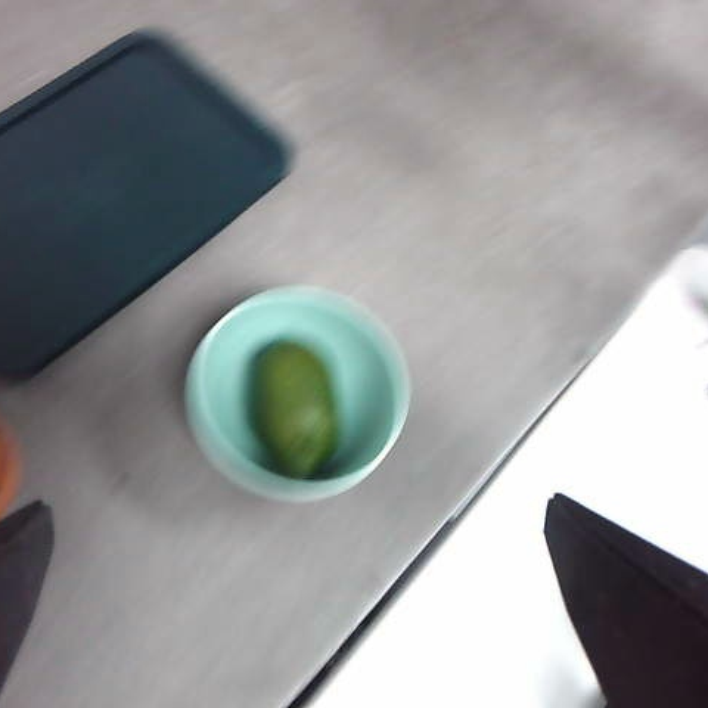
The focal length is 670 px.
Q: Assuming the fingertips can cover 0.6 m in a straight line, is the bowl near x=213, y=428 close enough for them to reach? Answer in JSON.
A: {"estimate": true}
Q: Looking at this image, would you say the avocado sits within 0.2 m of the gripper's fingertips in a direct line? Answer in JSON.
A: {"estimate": false}
